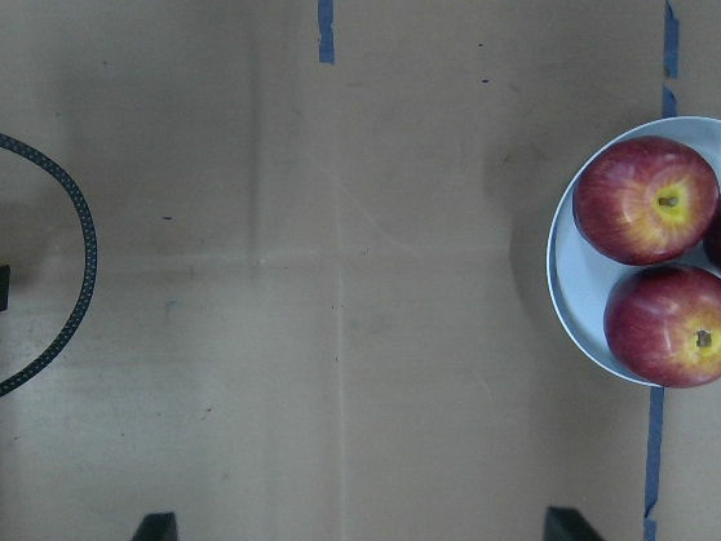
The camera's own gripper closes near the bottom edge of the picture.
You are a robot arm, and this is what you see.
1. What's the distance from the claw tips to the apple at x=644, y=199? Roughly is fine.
288 millimeters from the fingertips.
